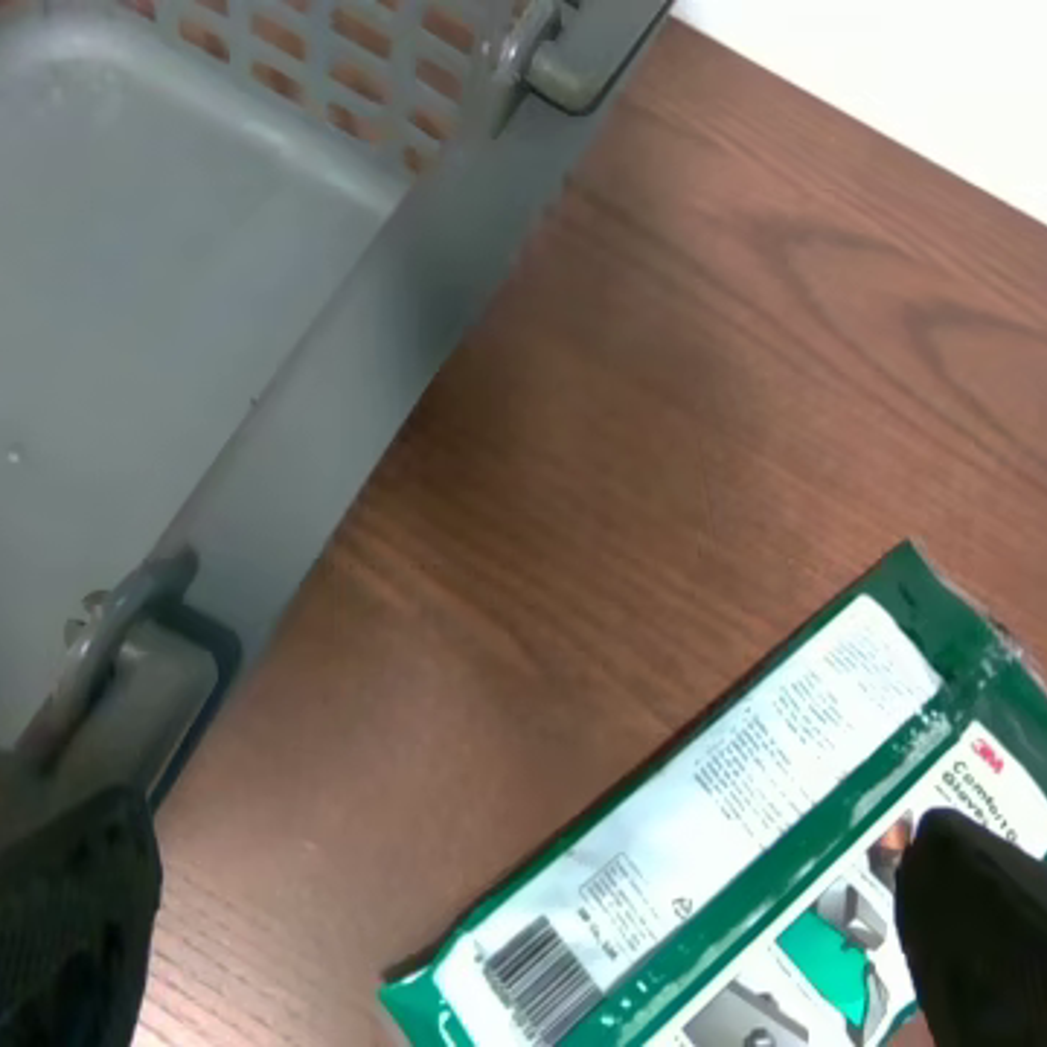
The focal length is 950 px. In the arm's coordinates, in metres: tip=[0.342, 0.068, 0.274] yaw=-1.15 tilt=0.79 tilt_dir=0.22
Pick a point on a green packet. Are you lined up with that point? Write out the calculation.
Green packet: pixel (693, 926)
Where the gripper would land if lowered vertically: (364, 838)
Error right in the picture ≈ 0.124 m
Error up in the picture ≈ -0.031 m
Picture right, in the arm's axes = (cos(yaw), sin(yaw)) = (cos(-1.15), sin(-1.15)) = (0.408, -0.913)
Picture up, in the arm's axes = (-sin(yaw), cos(yaw)) = (0.913, 0.408)
Move = error right × picture right + error up × picture up = 0.124 × (0.408, -0.913) + (-0.031) × (0.913, 0.408) = (0.022, -0.126) m
Goal = tip + move = (0.342, 0.068) + (0.022, -0.126) = (0.364, -0.058) m
Length of the move = √(0.022² + (-0.126)²) = 0.128 m
Lined up (within 0.02 m)? 0.128 ≥ 0.02, so no
